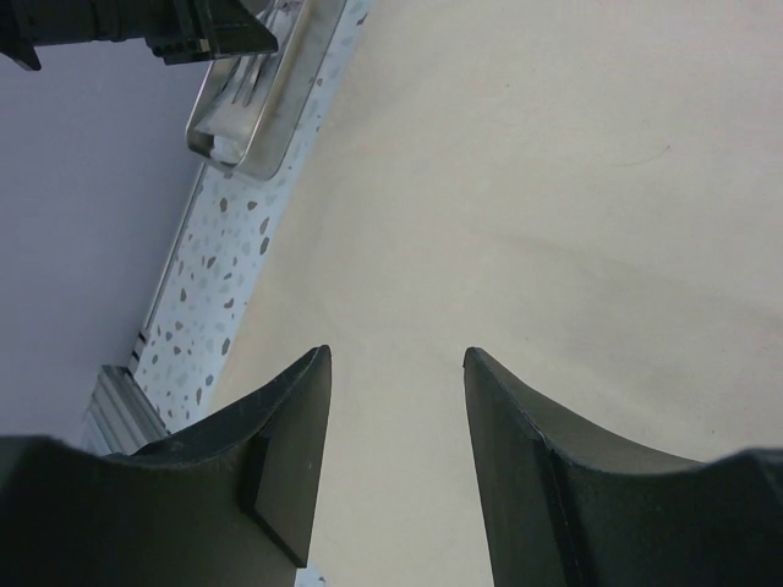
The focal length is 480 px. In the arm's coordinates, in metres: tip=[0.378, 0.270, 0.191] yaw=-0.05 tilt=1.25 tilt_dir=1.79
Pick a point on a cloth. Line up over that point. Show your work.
Cloth: at (551, 184)
Spot straight below the gripper: (583, 394)
Gap right in the image ≈ -0.005 m
Gap up in the image ≈ 0.135 m
Image right, in the arm's axes = (cos(yaw), sin(yaw)) = (cos(-0.05), sin(-0.05)) = (0.999, -0.050)
Image up, in the arm's axes = (-sin(yaw), cos(yaw)) = (0.050, 0.999)
Move = gap right × image right + gap up × image up = -0.005 × (0.999, -0.050) + 0.135 × (0.050, 0.999) = (0.002, 0.135) m
Goal = tip + move = (0.378, 0.270) + (0.002, 0.135) = (0.380, 0.405) m
Distance to move = √(0.002² + 0.135²) = 0.135 m
Lined up before moving (within 0.02 m)? 0.135 ≥ 0.02, so no
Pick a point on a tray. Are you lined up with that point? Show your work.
Tray: at (251, 103)
Spot straight below the gripper: (583, 394)
Gap right in the image ≈ -0.294 m
Gap up in the image ≈ 0.313 m
Image right, in the arm's axes = (cos(yaw), sin(yaw)) = (cos(-0.05), sin(-0.05)) = (0.999, -0.050)
Image up, in the arm's axes = (-sin(yaw), cos(yaw)) = (0.050, 0.999)
Move = gap right × image right + gap up × image up = -0.294 × (0.999, -0.050) + 0.313 × (0.050, 0.999) = (-0.278, 0.327) m
Goal = tip + move = (0.378, 0.270) + (-0.278, 0.327) = (0.100, 0.597) m
Distance to move = √((-0.278)² + 0.327²) = 0.429 m
Lined up (within 0.02 m)? 0.429 ≥ 0.02, so no
